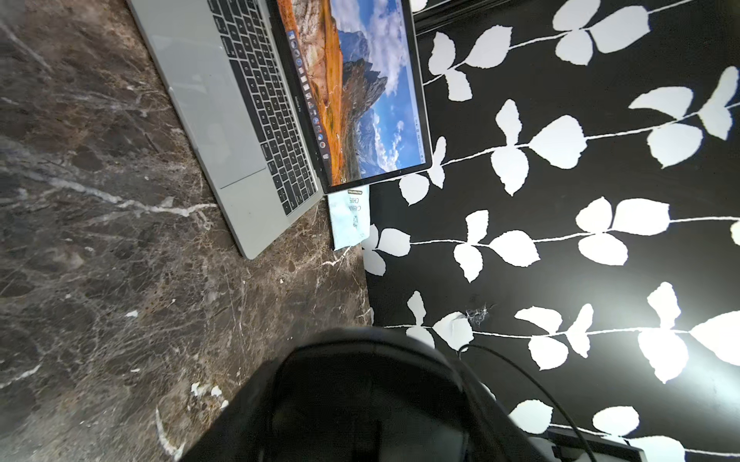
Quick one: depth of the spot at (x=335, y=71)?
40.7 centimeters

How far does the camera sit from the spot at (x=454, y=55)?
62.6 centimeters

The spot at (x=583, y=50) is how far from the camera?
53.4 centimeters

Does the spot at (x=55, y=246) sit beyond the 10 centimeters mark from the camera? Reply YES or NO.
YES

